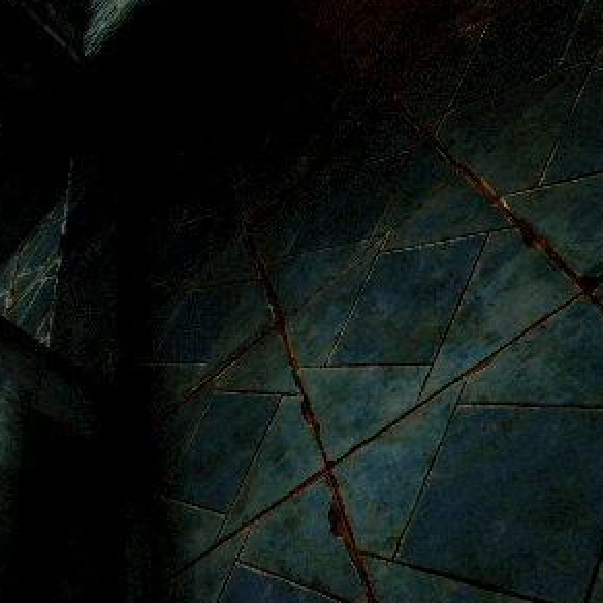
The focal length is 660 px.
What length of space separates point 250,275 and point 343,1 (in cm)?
246

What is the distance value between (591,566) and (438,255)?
1.38m

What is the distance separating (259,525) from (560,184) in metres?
1.56

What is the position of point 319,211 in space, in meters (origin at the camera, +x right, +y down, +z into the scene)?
(0.07, -0.42, 3.58)

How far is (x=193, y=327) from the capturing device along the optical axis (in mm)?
3613

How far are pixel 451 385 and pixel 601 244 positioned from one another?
590mm

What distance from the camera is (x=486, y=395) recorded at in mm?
2121

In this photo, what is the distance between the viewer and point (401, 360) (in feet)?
8.06

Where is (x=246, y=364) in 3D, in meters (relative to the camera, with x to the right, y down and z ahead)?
(-0.26, 0.31, 3.09)

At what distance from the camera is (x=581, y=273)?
2.16m

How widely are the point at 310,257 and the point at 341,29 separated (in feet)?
6.79

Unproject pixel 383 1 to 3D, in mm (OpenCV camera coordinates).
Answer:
(454, -1760, 4594)

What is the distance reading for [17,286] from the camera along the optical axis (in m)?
7.15

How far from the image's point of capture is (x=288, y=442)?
256 centimetres

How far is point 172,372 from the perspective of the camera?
346cm

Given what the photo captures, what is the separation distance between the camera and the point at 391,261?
2873 mm

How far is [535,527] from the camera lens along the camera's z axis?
1737mm
